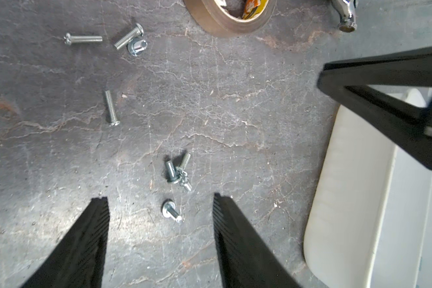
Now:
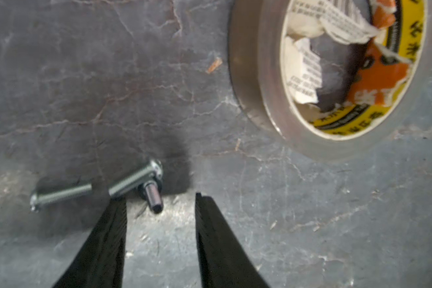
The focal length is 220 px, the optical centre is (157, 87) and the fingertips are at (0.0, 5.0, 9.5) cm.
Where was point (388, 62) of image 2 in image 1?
out of view
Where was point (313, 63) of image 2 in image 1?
out of view
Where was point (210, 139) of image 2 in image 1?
[169, 25]
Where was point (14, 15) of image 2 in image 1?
out of view
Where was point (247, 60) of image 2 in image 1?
out of view
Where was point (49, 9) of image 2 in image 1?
out of view
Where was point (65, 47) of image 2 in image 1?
out of view
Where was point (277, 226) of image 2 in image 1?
[214, 93]
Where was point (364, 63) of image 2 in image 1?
out of view
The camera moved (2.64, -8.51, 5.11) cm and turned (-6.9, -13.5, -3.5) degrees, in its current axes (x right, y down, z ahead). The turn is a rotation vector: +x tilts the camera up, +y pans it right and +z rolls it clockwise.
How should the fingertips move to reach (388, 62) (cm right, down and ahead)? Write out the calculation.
Match in image 1: out of view, so can't triangulate
Depth by eye ≈ 9.9 cm
Right of the camera = (x − centre x) × depth ÷ focal length = (388 − 157) × 9.9 ÷ 220 = 10.4 cm
Down from the camera = (y − centre y) × depth ÷ focal length = (62 − 87) × 9.9 ÷ 220 = -1.1 cm
Offset = (right, down, depth) − fingertips = (10.4, -1.1, 9.9) − (0.0, 5.0, 9.5) = (10.4, -6.1, 0.4) cm
Between the fingers? no
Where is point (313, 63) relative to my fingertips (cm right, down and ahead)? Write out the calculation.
Match in image 1: out of view, so can't triangulate
Depth by eye ≈ 10.0 cm
Right of the camera = (x − centre x) × depth ÷ focal length = (313 − 157) × 10.0 ÷ 220 = 7.1 cm
Down from the camera = (y − centre y) × depth ÷ focal length = (63 − 87) × 10.0 ÷ 220 = -1.1 cm
Offset = (right, down, depth) − fingertips = (7.1, -1.1, 10.0) − (0.0, 5.0, 9.5) = (7.1, -6.1, 0.5) cm
Between the fingers? no
